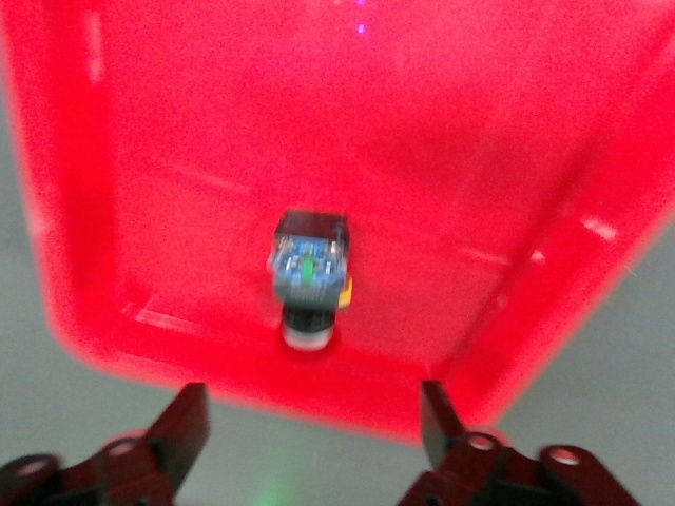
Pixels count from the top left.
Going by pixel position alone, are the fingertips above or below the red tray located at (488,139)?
below
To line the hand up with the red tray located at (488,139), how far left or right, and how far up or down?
right: 7.7 cm, then up: 11.3 cm
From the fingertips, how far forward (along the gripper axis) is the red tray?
3.0 cm
